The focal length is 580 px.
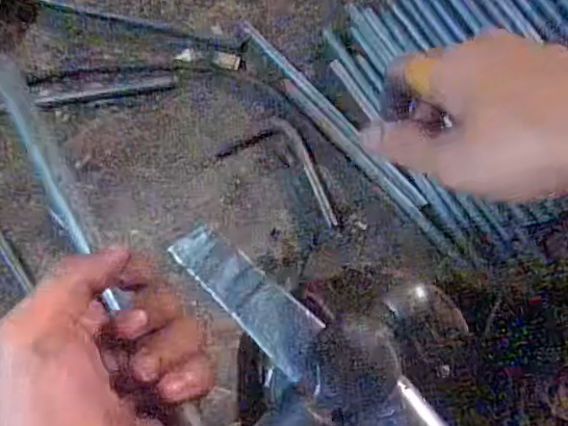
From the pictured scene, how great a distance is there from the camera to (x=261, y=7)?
2.566 ft

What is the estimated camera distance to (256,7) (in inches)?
30.83

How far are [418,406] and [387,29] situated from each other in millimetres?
531

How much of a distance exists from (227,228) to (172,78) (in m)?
0.222

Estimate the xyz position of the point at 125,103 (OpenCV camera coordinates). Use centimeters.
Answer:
(-21.7, -15.0, 79.0)

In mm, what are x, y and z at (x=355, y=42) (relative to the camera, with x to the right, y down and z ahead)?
(93, -223, 752)

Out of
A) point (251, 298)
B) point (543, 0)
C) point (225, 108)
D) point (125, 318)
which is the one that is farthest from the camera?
point (225, 108)

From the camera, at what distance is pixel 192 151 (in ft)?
2.529

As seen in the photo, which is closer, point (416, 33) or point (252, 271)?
point (252, 271)

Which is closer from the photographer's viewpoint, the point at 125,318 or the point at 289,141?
the point at 125,318

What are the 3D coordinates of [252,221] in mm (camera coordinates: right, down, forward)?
(-41, 11, 747)

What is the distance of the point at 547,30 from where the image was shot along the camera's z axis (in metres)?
0.680

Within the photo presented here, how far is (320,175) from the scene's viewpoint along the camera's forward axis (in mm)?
735

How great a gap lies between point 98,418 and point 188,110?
0.604 metres

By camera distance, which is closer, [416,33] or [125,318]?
[125,318]

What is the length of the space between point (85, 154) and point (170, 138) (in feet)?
0.377

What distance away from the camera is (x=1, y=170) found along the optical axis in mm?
800

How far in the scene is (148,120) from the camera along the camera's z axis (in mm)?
782

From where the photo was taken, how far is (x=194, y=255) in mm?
409

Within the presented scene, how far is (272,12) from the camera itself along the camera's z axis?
2.553ft

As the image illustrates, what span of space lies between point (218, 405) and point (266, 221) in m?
0.267

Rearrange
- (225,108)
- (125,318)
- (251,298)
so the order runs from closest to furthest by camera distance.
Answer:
(125,318), (251,298), (225,108)

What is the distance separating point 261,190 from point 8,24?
41.5cm
